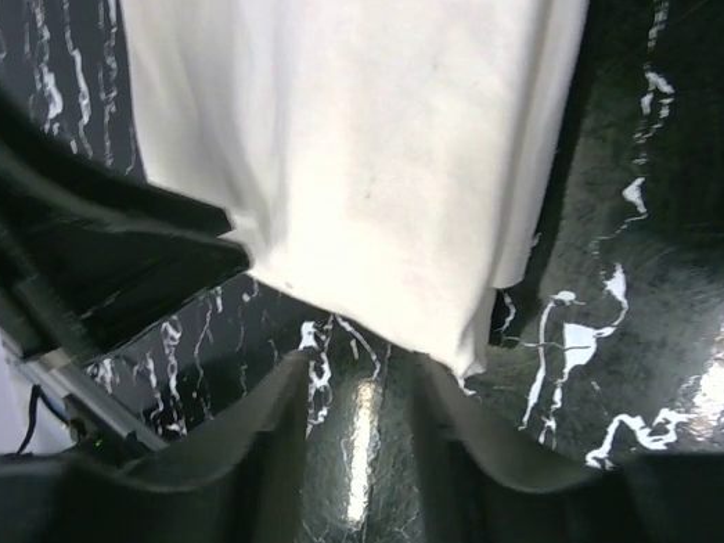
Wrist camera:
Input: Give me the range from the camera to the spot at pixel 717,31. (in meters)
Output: around 0.160 m
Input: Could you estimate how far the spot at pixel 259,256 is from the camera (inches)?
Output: around 11.2 in
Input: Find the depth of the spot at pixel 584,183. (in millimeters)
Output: around 197 mm
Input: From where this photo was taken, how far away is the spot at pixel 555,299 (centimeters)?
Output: around 21.6 cm
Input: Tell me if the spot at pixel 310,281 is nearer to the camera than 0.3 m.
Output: yes
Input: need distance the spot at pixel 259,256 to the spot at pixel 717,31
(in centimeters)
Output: around 21.1 cm
